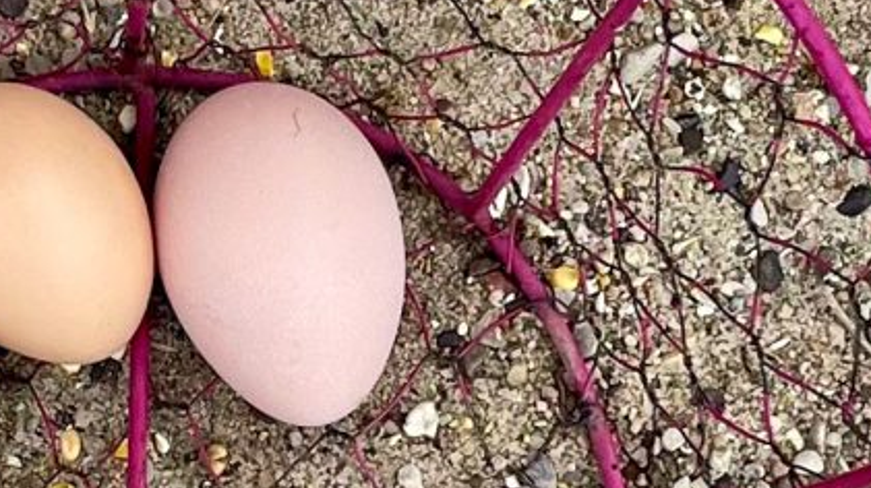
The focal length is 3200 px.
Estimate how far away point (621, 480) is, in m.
0.58
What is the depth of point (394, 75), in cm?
59.0
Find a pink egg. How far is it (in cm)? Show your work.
Pixel: (280, 249)
Opposite edges: (236, 87), (325, 422)
Apparent size = sqrt((325 - 236)^2 + (422 - 87)^2) = 347 px
Physical size: about 5.8 cm
Distance from the camera = focal length * physical size / apparent size = 3200 * 5.8 / 347 = 53.5 cm
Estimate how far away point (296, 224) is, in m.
0.53
